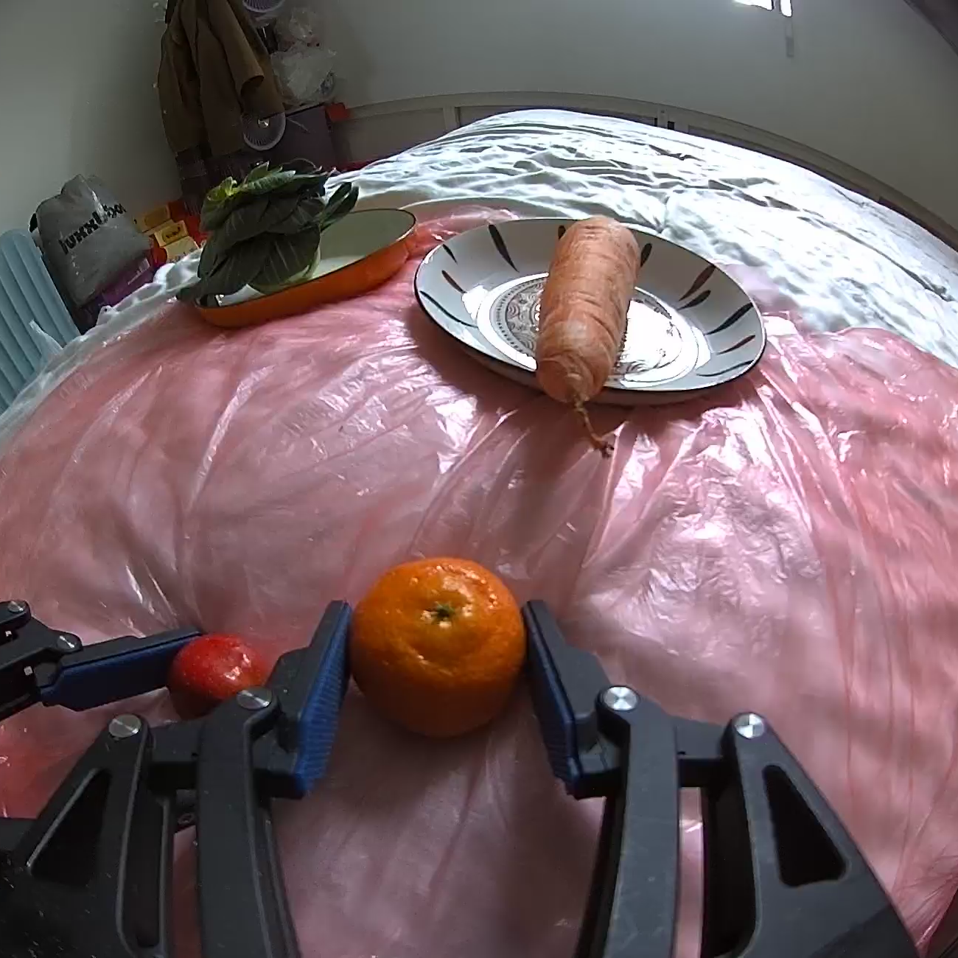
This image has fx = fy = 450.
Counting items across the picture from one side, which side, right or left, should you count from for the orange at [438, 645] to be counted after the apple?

left

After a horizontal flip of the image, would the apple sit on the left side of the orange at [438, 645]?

no

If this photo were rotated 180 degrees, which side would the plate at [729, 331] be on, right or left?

left

